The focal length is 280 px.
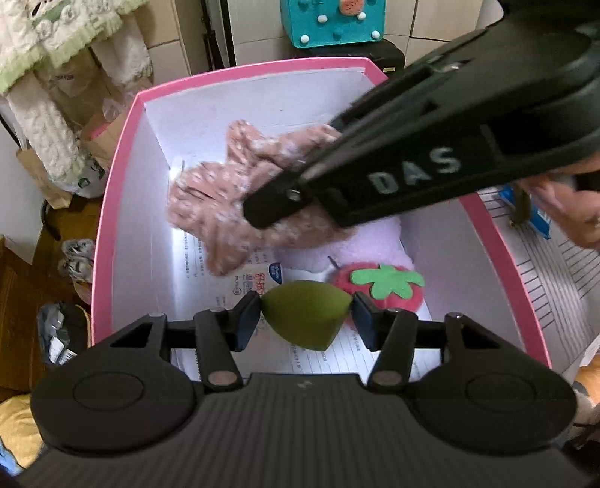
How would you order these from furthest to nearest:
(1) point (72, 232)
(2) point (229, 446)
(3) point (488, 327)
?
1. (1) point (72, 232)
2. (3) point (488, 327)
3. (2) point (229, 446)

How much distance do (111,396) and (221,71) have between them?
0.738 feet

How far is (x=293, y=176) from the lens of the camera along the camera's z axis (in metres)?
0.092

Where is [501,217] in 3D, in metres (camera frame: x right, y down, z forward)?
(0.227, -0.016, 0.259)

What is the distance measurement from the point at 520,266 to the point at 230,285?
0.288 m

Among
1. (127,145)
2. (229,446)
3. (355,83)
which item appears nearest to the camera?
(229,446)

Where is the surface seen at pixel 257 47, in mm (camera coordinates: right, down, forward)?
(-154, -629, 801)

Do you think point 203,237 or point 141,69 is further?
point 141,69

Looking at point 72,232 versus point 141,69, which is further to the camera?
point 72,232

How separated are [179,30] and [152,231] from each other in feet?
3.215

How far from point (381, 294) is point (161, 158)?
22.2 centimetres

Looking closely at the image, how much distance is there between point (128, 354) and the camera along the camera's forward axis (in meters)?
0.061

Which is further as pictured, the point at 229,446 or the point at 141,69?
the point at 141,69

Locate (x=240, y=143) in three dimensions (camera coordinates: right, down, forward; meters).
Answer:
(-0.033, -0.047, 0.142)

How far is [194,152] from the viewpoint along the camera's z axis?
0.253 meters

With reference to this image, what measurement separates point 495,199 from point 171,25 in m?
1.086

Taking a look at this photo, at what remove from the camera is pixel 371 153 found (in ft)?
0.216

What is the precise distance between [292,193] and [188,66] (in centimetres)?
110.7

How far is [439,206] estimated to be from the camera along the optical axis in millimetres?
169

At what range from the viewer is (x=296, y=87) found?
220 mm

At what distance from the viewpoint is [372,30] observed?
2.217 ft

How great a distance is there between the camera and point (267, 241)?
126 millimetres

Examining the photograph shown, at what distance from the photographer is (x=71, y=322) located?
0.515 m
